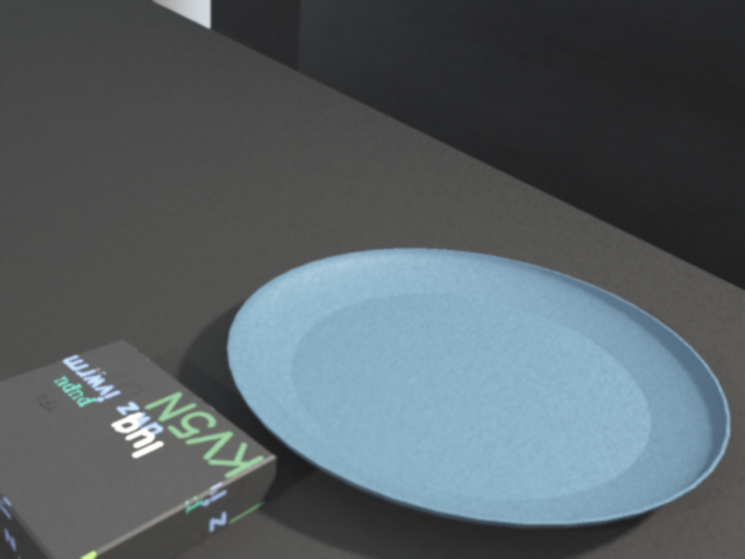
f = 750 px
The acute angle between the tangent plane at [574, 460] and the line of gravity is 90°.
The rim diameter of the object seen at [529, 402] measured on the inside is 17.6 cm.
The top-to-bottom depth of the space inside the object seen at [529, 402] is 1.2 cm.
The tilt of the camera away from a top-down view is 64°.
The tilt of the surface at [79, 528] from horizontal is 0°.
